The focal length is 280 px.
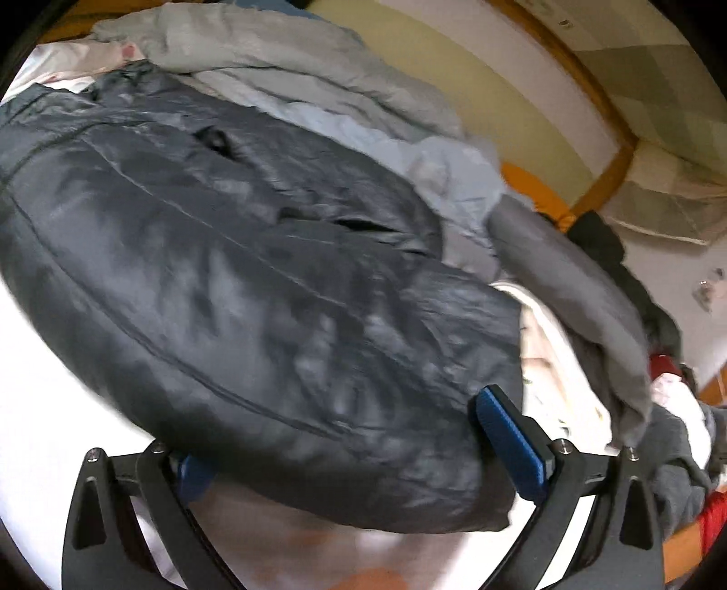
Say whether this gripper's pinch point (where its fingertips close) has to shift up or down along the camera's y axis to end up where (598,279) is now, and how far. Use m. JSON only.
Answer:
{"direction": "up", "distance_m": 0.067}

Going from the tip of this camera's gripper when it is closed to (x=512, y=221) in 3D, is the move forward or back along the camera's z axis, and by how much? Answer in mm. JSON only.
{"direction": "forward", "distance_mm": 124}

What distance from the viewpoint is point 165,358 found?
61 mm

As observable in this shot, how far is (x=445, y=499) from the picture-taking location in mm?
86

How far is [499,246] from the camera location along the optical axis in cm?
26.4

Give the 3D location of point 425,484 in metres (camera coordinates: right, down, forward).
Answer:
(0.022, 0.064, 0.084)

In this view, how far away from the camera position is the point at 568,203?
1000 millimetres

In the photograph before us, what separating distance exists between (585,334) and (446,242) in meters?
0.296

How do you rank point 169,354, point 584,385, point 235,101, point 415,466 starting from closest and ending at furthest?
point 169,354
point 415,466
point 584,385
point 235,101

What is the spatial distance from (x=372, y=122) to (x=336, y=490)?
29.49 inches

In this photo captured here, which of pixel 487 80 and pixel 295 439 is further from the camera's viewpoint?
pixel 487 80

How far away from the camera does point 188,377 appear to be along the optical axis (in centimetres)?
6.3

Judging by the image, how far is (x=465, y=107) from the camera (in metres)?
0.841

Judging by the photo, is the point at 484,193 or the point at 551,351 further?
the point at 484,193

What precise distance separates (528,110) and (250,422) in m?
1.313

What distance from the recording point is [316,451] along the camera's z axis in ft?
0.240

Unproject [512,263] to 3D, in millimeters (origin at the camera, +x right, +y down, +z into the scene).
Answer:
(155, -44, 259)

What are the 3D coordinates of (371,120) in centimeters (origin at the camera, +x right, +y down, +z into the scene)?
(2.3, -47.4, 60.4)

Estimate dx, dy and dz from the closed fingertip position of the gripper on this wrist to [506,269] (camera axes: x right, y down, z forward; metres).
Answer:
(0.157, -0.076, 0.148)

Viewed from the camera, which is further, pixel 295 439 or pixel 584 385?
pixel 584 385

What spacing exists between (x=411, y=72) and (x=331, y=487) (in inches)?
47.16

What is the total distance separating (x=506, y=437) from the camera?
3.19 inches

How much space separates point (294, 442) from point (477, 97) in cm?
122.2

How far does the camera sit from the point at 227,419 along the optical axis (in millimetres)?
65

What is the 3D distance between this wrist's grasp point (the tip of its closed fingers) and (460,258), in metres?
0.379

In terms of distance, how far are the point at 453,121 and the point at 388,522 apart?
86.6 cm

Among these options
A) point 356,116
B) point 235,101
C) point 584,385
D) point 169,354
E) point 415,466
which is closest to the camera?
point 169,354
